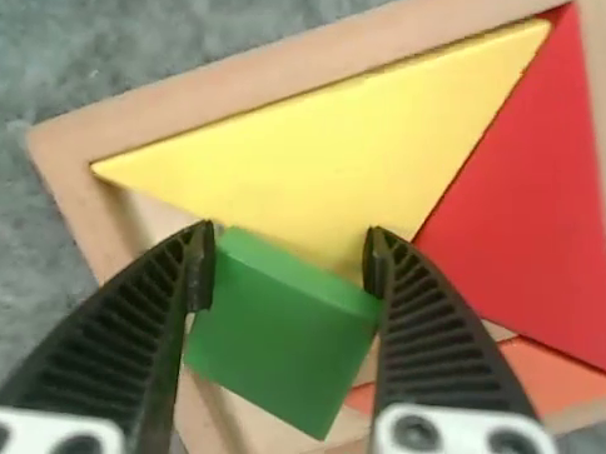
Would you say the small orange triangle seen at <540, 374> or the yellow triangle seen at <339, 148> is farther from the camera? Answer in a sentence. Between the small orange triangle seen at <540, 374> and the yellow triangle seen at <339, 148>, the object deeper in the scene is the small orange triangle.
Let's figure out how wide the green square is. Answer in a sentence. A grasp on the green square requires a jaw opening of about 3.2cm.
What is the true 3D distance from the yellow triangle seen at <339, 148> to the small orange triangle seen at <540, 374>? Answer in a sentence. The yellow triangle seen at <339, 148> and the small orange triangle seen at <540, 374> sit about 7.9cm from each other.
